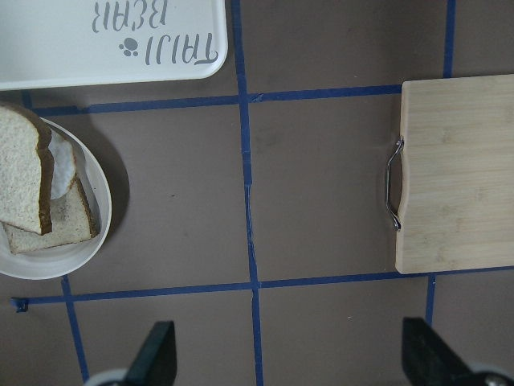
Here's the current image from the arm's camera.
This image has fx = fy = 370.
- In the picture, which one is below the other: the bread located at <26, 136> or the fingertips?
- The fingertips
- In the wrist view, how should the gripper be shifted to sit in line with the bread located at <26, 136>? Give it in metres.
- Left by 0.250 m, then up by 0.091 m
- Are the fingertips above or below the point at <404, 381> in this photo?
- Above
